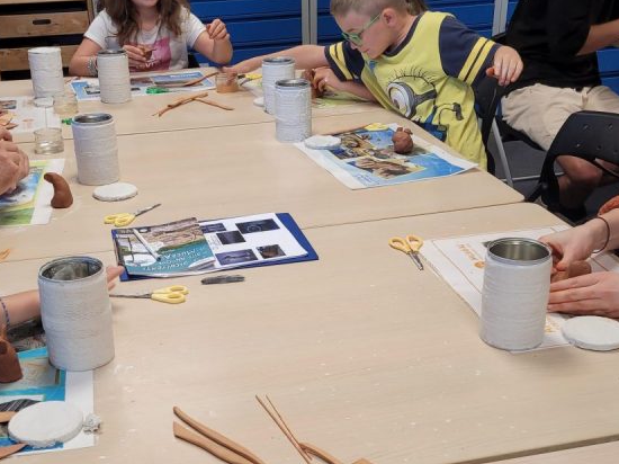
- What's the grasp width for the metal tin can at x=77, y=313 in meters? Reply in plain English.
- Width-wise, the metal tin can at x=77, y=313 comes in at 0.07 metres.
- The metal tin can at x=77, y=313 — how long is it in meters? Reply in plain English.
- The maximum extent of the metal tin can at x=77, y=313 is roughly 0.12 metres.
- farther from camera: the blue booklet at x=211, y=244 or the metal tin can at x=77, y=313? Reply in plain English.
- As for the blue booklet at x=211, y=244 and the metal tin can at x=77, y=313, the farther away is the blue booklet.
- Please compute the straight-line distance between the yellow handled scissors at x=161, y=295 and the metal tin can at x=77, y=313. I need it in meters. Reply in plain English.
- The yellow handled scissors at x=161, y=295 and the metal tin can at x=77, y=313 are 0.21 metres apart.
